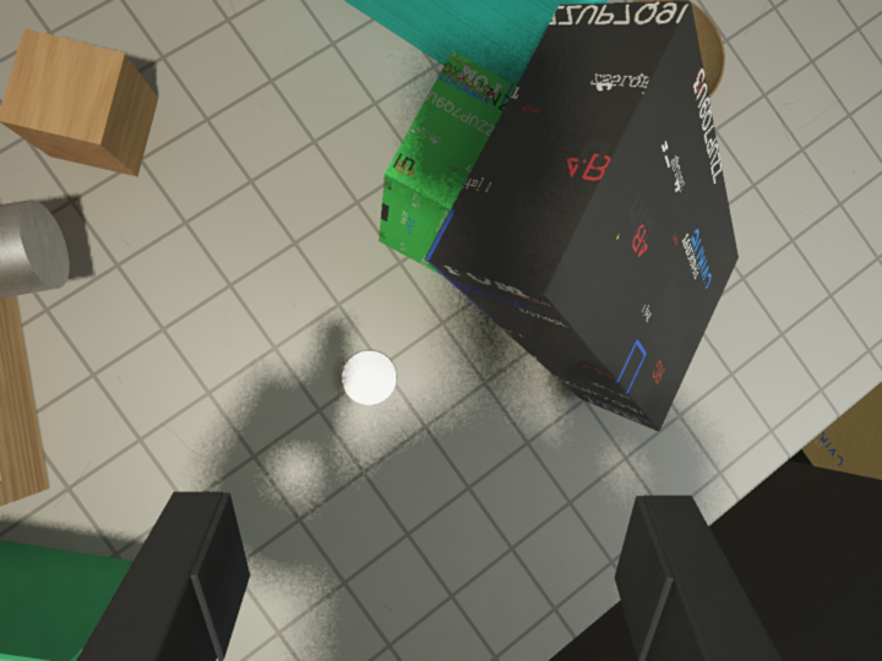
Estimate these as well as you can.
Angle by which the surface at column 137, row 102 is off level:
90 deg
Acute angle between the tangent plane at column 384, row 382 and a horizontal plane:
0 deg
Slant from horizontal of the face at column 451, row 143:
0 deg
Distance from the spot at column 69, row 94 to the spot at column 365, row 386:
15.1 cm
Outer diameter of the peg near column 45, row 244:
3.1 cm
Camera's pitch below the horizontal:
82 deg
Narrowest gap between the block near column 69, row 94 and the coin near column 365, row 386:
11.5 cm
